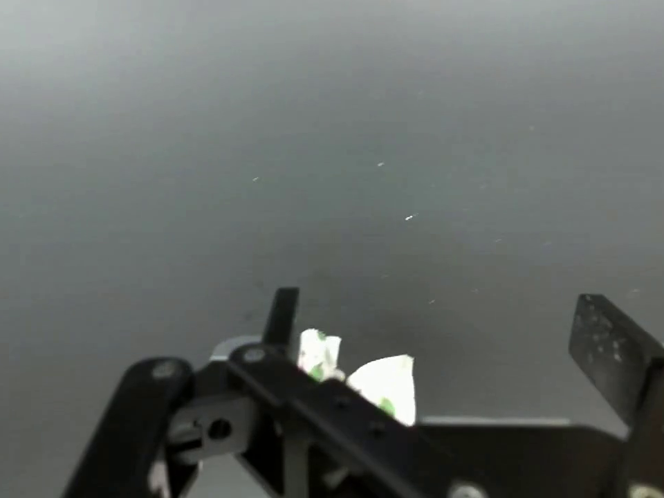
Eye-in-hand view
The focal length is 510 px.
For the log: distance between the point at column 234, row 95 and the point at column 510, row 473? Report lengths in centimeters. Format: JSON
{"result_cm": 44.8}
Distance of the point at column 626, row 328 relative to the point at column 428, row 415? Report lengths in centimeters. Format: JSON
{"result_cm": 46.6}
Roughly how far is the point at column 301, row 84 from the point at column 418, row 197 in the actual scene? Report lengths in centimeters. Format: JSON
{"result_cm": 15.4}
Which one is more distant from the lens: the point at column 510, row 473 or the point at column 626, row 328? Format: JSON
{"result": "point at column 626, row 328"}
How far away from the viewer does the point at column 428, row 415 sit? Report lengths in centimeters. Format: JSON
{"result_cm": 56.6}
